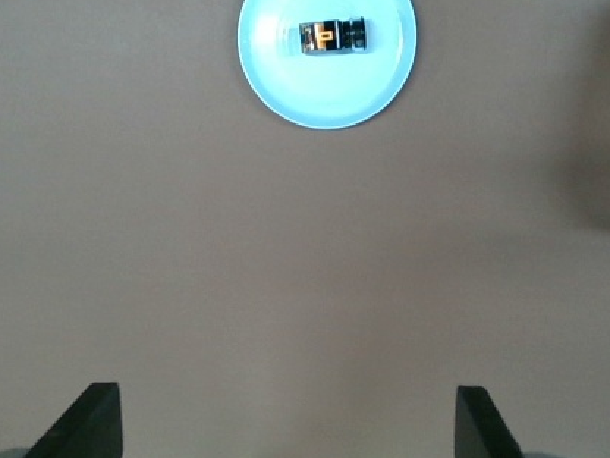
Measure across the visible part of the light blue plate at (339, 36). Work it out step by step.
Physical size ≈ 18.5 cm
Opposite edges: (238, 36), (415, 36)
Apparent size = 415 - 238 = 177 px
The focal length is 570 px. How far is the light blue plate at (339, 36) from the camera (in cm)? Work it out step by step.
Depth = focal length * physical size / apparent size = 570 * 18.5 / 177 = 59.6 cm
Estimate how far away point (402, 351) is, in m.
0.677
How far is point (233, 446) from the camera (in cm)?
71.5
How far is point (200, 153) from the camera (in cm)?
63.7
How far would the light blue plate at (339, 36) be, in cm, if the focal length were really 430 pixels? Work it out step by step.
Depth = focal length * physical size / apparent size = 430 * 18.5 / 177 = 44.9 cm
